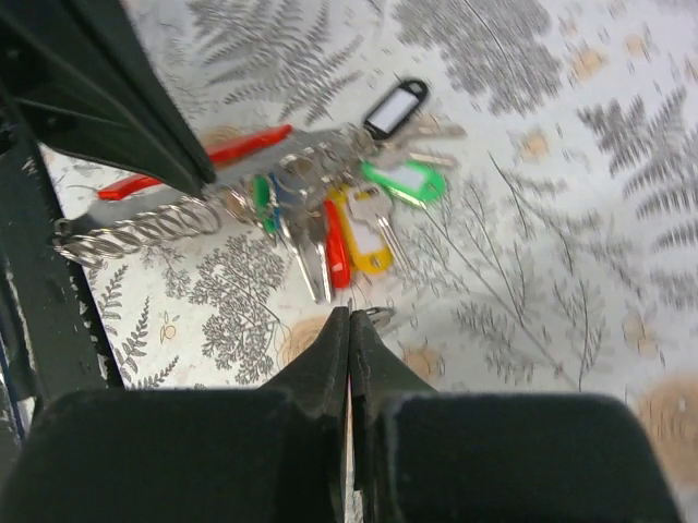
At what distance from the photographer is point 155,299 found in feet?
0.835

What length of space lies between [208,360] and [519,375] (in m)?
0.163

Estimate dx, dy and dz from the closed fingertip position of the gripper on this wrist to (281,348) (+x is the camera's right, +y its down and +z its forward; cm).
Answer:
(-3.7, 2.5, 8.0)

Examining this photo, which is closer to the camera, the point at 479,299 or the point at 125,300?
the point at 479,299

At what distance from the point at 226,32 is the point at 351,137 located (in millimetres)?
156

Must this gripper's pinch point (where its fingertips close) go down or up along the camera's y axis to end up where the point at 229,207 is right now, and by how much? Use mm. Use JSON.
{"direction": "up", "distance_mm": 45}

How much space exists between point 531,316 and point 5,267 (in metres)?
0.332

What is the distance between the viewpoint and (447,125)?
24.3 centimetres

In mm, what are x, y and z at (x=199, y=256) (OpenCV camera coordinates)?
(-92, -6, 256)

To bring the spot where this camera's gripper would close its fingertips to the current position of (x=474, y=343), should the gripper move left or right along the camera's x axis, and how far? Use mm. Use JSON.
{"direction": "right", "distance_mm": 60}

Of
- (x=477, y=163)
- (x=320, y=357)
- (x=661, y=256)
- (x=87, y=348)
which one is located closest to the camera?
(x=320, y=357)

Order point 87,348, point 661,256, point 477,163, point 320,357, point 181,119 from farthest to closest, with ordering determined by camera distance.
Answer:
point 87,348
point 477,163
point 661,256
point 181,119
point 320,357

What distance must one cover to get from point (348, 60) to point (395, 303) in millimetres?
160

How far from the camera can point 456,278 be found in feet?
0.719

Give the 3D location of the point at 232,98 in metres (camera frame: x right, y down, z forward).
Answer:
(-0.080, -0.112, 0.283)

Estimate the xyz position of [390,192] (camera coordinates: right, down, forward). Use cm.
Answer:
(2.1, -4.1, 23.7)

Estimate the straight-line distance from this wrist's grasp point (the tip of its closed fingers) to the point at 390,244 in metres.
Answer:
0.089

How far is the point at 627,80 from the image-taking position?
227mm

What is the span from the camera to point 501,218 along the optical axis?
222mm

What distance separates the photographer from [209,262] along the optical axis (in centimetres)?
25.3

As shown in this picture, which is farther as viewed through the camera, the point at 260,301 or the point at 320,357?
the point at 260,301

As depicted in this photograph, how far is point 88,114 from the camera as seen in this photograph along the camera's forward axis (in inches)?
6.51

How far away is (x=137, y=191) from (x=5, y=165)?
19.2 centimetres

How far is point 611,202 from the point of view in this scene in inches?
8.36

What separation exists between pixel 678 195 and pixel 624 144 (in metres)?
0.036

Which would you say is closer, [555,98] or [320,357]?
[320,357]

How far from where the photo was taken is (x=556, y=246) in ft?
0.697
